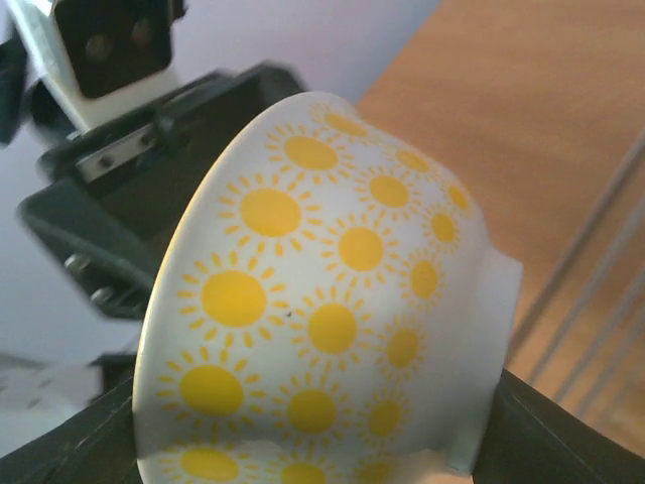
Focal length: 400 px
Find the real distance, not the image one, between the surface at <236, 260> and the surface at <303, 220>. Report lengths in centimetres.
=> 1.3 centimetres
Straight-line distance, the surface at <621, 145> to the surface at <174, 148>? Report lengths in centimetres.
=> 31.1 centimetres
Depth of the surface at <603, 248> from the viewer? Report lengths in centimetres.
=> 26.7 centimetres
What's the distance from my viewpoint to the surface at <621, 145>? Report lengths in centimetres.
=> 29.0 centimetres
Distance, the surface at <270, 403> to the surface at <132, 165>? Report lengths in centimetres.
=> 14.6 centimetres
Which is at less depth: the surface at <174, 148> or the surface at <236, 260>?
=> the surface at <236, 260>
